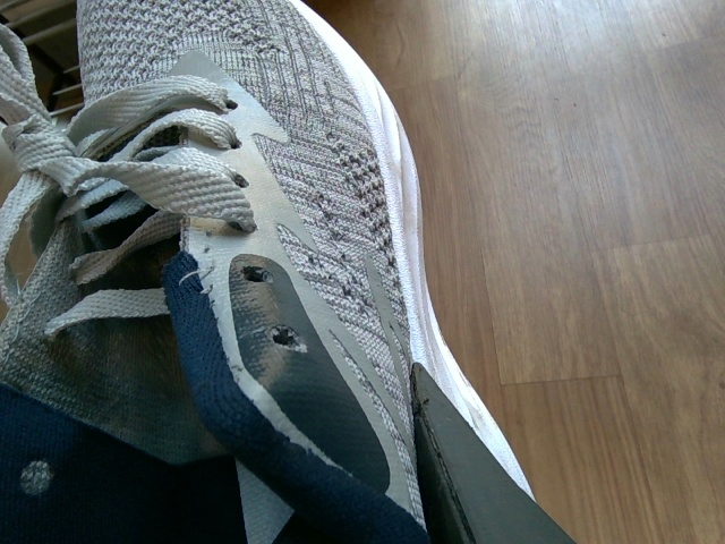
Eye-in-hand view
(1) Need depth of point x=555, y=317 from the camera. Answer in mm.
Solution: 490 millimetres.
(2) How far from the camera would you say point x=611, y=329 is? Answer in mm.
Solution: 470 millimetres.
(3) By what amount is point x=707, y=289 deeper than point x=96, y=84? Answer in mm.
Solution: 328 millimetres.
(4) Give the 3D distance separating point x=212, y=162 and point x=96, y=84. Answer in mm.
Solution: 78 millimetres.
